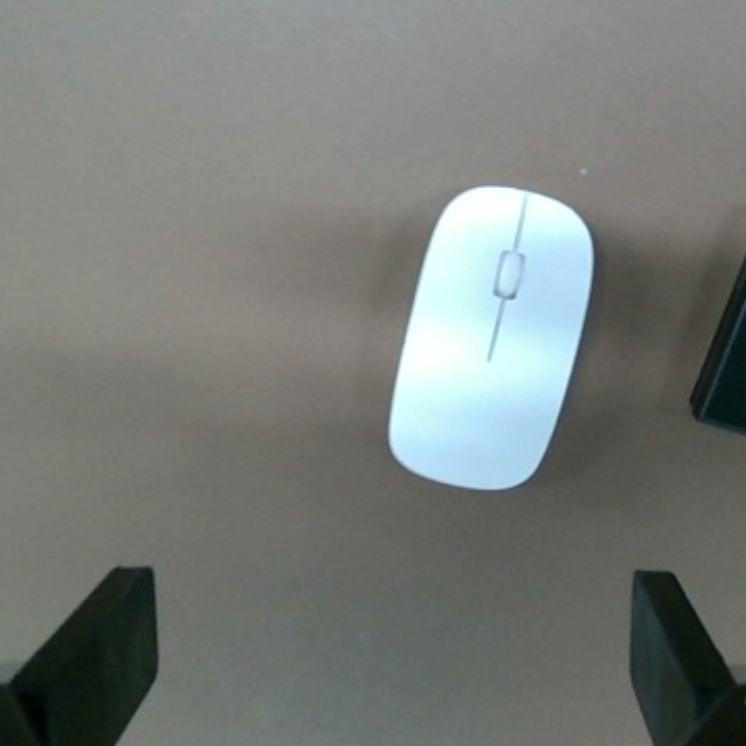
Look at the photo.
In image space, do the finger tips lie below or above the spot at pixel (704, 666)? above
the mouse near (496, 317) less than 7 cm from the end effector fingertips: no
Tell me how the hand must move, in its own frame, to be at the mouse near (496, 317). right: 2.7 cm, up: 4.1 cm and forward: 11.7 cm
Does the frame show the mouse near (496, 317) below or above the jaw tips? above
